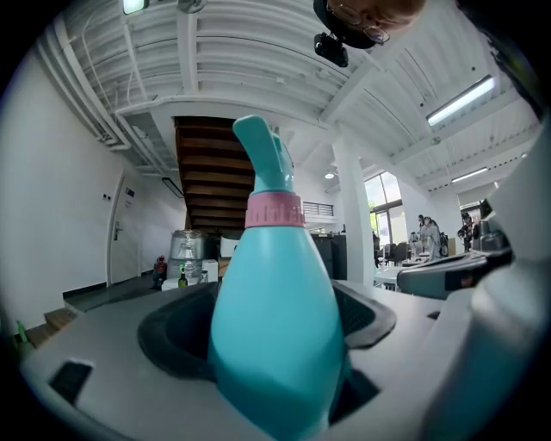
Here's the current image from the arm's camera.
Is the surface at (x=227, y=180) farther from the camera than the surface at (x=318, y=249)? Answer yes or no.
Answer: yes
If you stretched a string from the surface at (x=350, y=112) straight to the surface at (x=366, y=196), how long would it be (m)? Use a full sentence.
Answer: A string stretched from the surface at (x=350, y=112) to the surface at (x=366, y=196) would measure 1.23 meters.
Is the camera more than 3 meters away from the surface at (x=366, y=196)? Answer yes or no.
Answer: no
distance camera the surface at (x=354, y=185)
[m] Use a full sentence.
Answer: The camera sees the surface at (x=354, y=185) at a depth of 1.37 meters.
depth from camera for the surface at (x=294, y=144)
[m] Use a full sentence.
Answer: The depth of the surface at (x=294, y=144) is 5.03 meters.
distance camera the surface at (x=350, y=112)
[m] Use a full sentence.
Answer: The estimated depth of the surface at (x=350, y=112) from the camera is 1.36 meters.
